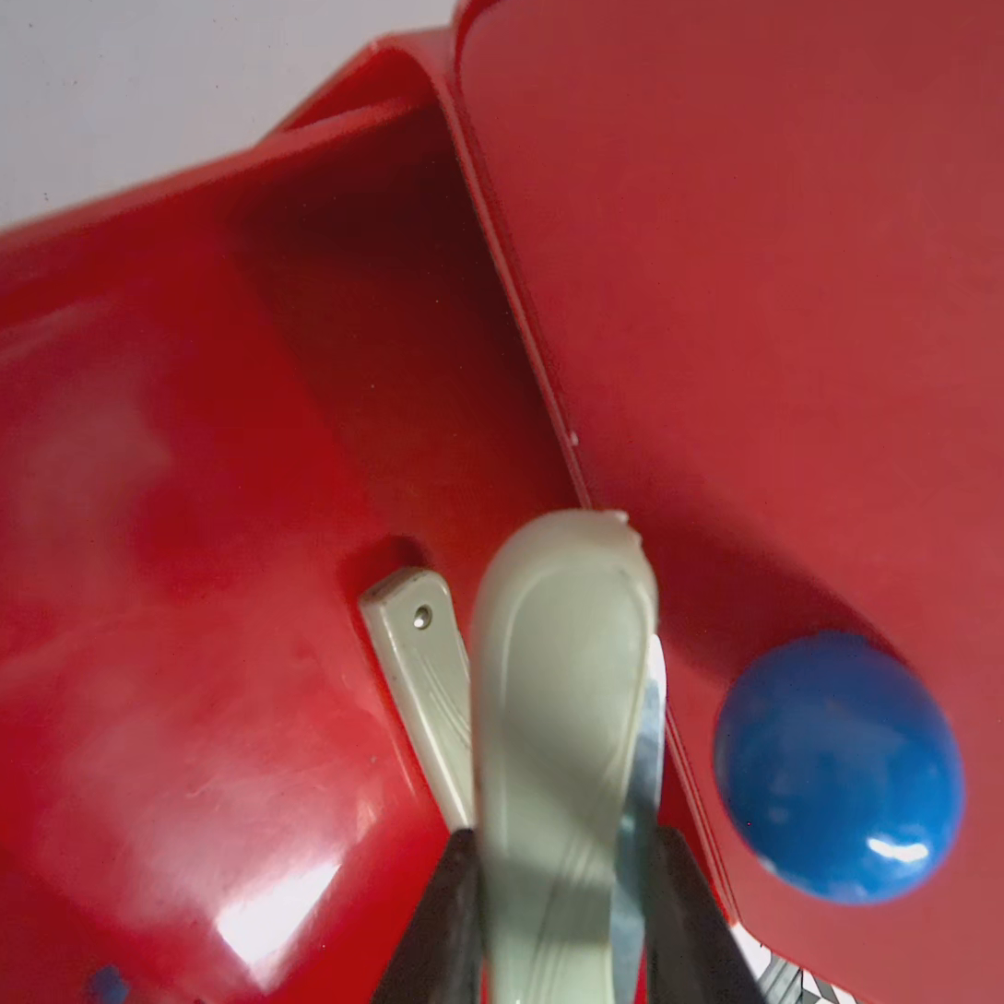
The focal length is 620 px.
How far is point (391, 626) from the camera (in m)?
0.16
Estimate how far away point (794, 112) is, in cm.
6.1
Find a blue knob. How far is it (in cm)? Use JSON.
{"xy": [839, 770], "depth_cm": 8.0}
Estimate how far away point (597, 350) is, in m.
0.09
